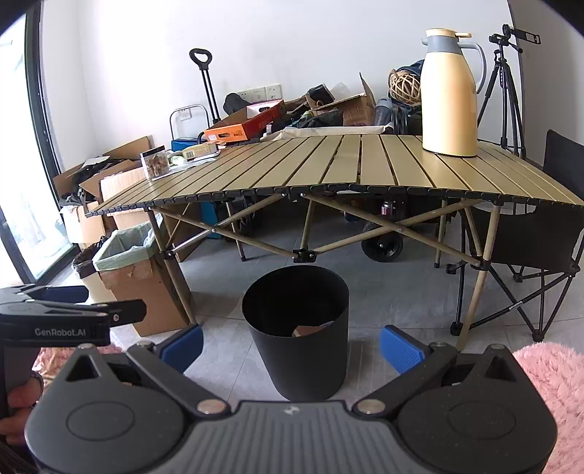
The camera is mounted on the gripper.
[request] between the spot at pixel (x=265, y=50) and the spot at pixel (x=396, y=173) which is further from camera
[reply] My answer is the spot at pixel (x=265, y=50).
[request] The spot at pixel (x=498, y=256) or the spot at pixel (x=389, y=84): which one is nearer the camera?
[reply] Closer: the spot at pixel (x=498, y=256)
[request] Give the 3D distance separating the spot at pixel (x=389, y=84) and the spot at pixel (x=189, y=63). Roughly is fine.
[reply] It's about 1.17 m.
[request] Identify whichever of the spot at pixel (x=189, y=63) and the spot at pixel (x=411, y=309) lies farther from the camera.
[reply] Farther: the spot at pixel (x=189, y=63)
